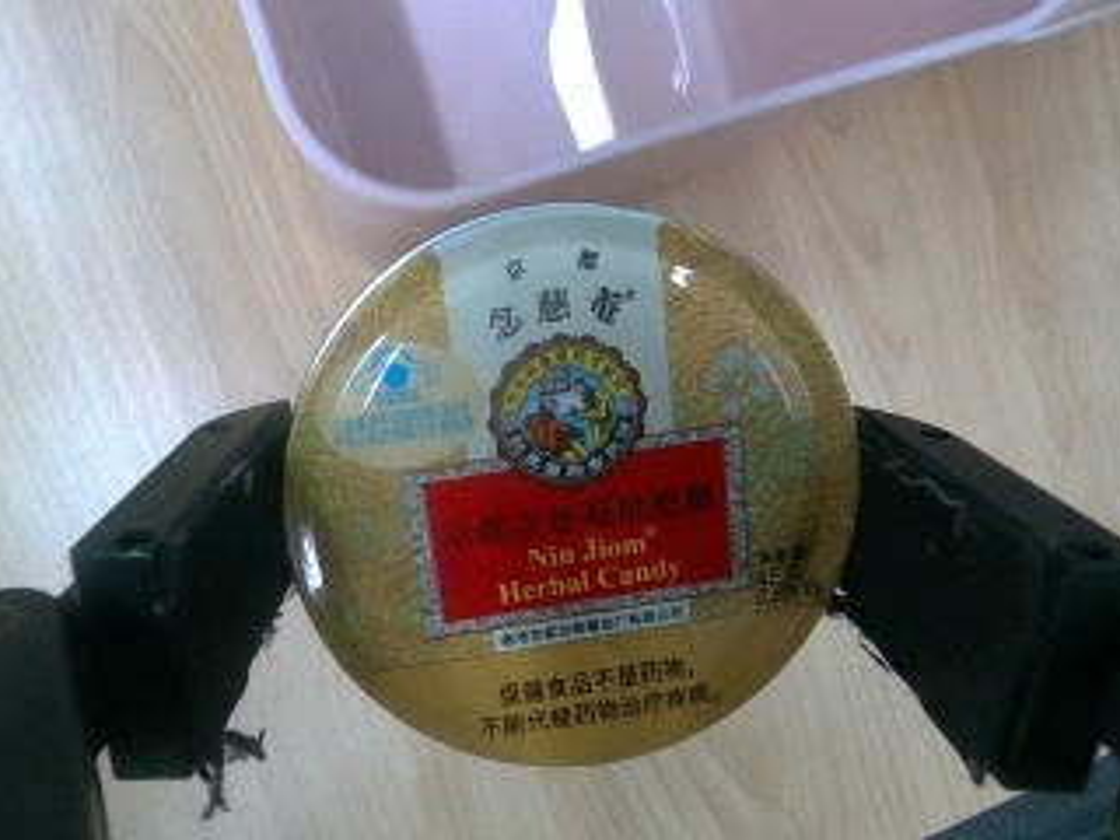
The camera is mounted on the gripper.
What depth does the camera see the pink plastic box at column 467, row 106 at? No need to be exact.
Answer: Around 25 cm.
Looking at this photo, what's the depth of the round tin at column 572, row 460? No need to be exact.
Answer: Around 8 cm.
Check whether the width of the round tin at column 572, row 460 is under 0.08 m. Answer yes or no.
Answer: Yes.
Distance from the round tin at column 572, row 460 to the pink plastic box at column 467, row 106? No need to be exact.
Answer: Around 20 cm.
